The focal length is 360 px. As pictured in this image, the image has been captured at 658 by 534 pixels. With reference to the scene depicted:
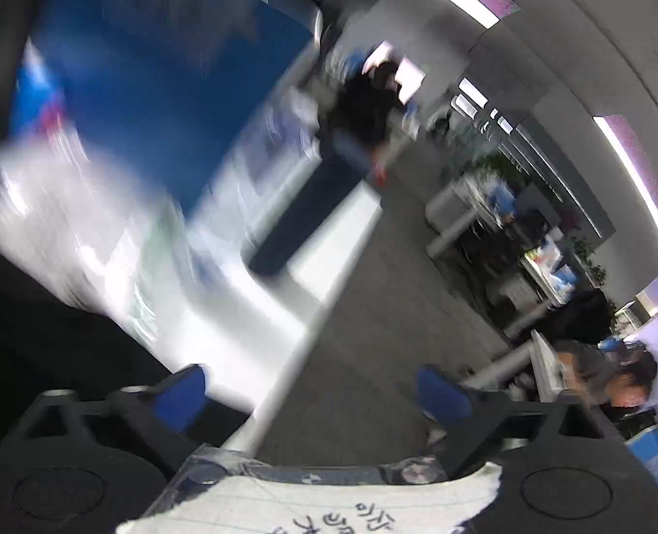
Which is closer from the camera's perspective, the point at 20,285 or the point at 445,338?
the point at 20,285

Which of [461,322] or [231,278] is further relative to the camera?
[461,322]

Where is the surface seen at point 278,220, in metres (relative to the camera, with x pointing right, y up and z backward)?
(-0.056, 0.052, -0.394)

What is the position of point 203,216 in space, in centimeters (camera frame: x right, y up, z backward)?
(-14.3, 6.0, -39.1)

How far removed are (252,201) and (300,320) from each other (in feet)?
0.593

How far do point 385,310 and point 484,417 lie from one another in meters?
2.095

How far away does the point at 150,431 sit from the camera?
6.9 cm

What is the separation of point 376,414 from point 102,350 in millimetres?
1465

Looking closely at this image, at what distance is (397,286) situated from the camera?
7.886ft

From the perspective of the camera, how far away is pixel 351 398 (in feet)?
4.979

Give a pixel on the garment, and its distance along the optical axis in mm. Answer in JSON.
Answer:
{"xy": [10, 317], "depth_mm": 218}

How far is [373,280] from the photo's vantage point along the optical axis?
2259mm

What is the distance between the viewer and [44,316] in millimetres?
241

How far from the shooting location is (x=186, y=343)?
0.342 metres

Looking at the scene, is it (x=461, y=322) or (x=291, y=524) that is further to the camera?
(x=461, y=322)

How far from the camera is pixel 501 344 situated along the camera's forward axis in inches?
114.93

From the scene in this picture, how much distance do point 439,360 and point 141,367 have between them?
2.118 meters

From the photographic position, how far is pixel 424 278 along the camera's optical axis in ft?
9.029
